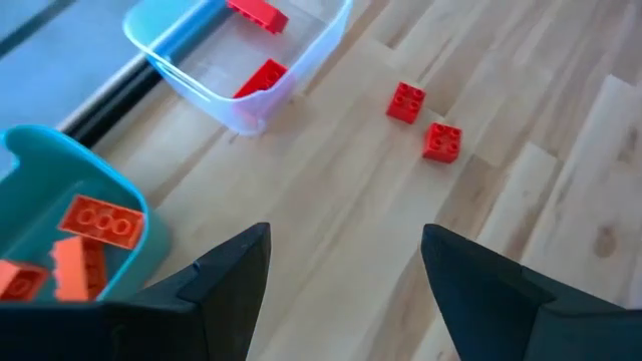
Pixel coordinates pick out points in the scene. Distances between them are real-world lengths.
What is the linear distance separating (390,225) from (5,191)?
0.337m

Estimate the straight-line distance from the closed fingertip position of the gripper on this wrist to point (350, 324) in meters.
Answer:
0.209

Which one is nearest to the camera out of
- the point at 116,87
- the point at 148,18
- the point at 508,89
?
the point at 148,18

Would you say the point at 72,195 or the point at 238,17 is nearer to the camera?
the point at 72,195

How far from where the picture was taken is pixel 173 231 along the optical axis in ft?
1.005

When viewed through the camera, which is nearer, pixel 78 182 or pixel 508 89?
pixel 78 182

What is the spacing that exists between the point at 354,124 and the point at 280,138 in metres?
0.081

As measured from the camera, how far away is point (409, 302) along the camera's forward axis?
0.976 feet

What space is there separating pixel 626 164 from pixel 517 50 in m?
0.177

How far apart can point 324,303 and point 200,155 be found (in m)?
0.190

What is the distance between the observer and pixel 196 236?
1.004 ft

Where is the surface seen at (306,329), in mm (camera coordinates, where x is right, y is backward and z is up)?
(-15, -286, -129)

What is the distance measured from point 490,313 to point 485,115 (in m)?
0.344

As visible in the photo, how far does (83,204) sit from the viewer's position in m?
0.290

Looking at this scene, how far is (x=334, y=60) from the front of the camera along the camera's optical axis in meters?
0.378

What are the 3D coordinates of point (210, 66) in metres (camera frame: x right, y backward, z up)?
(-0.127, -0.363, 0.131)

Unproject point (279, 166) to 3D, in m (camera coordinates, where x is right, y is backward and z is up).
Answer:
(-0.045, -0.333, 0.017)

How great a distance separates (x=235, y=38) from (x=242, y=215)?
21.0 centimetres

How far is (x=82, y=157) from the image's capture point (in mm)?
278

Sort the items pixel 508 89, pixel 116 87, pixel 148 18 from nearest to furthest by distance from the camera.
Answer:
pixel 148 18 < pixel 116 87 < pixel 508 89

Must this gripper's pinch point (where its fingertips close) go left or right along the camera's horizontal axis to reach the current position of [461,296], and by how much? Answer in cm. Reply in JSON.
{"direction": "right", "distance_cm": 2.5}

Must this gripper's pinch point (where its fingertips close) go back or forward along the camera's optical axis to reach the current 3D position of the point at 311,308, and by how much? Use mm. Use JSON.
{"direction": "forward", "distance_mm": 182}

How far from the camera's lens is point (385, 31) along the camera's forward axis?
396 mm

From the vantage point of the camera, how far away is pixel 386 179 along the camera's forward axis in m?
0.335

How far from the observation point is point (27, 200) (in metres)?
0.286

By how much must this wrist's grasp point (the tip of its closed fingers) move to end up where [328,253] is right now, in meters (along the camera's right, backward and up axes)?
(-0.005, -0.199, -0.047)

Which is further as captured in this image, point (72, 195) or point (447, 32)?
point (447, 32)
